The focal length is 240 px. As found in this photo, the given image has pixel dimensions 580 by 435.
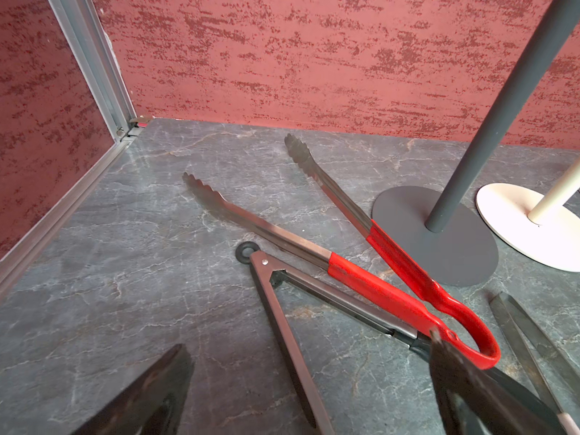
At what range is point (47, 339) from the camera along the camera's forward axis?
0.613ft

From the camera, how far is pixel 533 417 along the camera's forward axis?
56mm

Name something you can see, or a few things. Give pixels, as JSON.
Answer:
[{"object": "black ring", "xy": [246, 251]}]

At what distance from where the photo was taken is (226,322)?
0.196 metres

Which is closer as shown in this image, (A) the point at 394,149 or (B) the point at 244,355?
(B) the point at 244,355

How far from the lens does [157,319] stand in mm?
197

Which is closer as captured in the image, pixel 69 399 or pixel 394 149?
pixel 69 399

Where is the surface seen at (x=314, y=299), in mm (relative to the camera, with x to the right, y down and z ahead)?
(22, 66, 209)

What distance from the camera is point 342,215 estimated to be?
280 mm

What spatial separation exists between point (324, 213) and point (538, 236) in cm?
25.8

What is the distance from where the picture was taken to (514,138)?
0.423m

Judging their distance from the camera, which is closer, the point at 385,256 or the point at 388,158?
the point at 385,256

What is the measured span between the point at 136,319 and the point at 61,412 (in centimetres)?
5.6

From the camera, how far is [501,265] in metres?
0.241

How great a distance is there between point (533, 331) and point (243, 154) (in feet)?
1.188

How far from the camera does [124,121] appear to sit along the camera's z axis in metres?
0.415

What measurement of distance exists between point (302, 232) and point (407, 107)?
30.0 cm

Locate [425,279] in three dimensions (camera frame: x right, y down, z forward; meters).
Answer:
(0.101, 0.043, 0.174)
